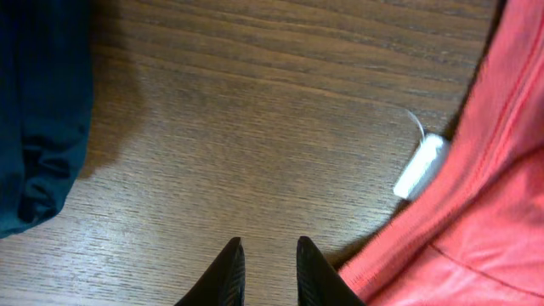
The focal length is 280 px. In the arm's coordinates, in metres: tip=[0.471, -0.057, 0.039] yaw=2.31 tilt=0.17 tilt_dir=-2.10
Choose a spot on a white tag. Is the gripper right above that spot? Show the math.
White tag: pixel (422, 169)
Where the gripper would land: (275, 194)
Offset right in the image ~ 0.071 m
Offset up in the image ~ 0.015 m
Image right, in the arm's axes = (cos(yaw), sin(yaw)) = (cos(2.31), sin(2.31)) = (-0.674, 0.739)
Image up, in the arm's axes = (-sin(yaw), cos(yaw)) = (-0.739, -0.674)
Move = offset right * image right + offset up * image up = 0.071 * (-0.674, 0.739) + 0.015 * (-0.739, -0.674) = (-0.059, 0.042) m
Target = tip + move = (0.471, -0.057) + (-0.059, 0.042) = (0.412, -0.015) m
Distance to move = sqrt((-0.059)**2 + 0.042**2) = 0.072 m
Lined up (within 0.02 m)? 0.072 >= 0.02, so no
